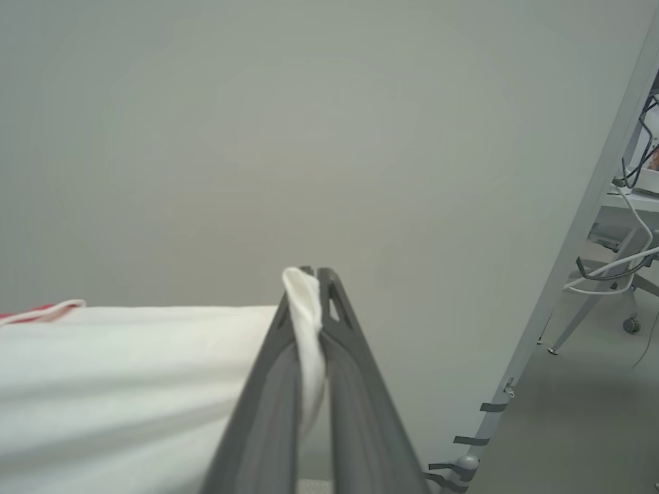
For the surface at 197,286 versus the surface at 362,100, closer to the camera is the surface at 362,100.
In this image, the depth of the surface at 574,340 is roughly 166.1 centimetres.
Seen from the camera, of the surface at 531,384 and the surface at 174,210 the further one is the surface at 531,384.
From the viewpoint of this photo, the surface at 634,432 is 118.9 centimetres away.
From the viewpoint of this photo, the surface at 564,38 is 37.5 centimetres away.
